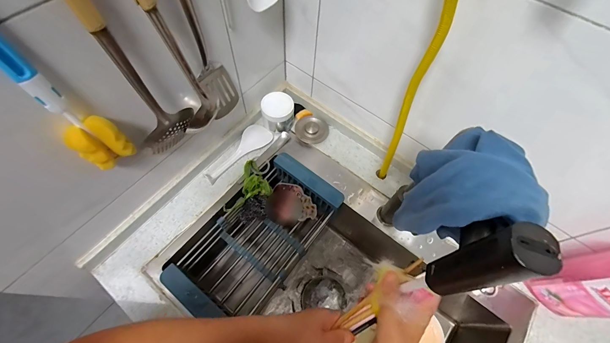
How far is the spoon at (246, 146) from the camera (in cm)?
65.6
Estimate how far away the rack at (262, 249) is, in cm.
62.2
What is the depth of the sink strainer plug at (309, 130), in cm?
70.2
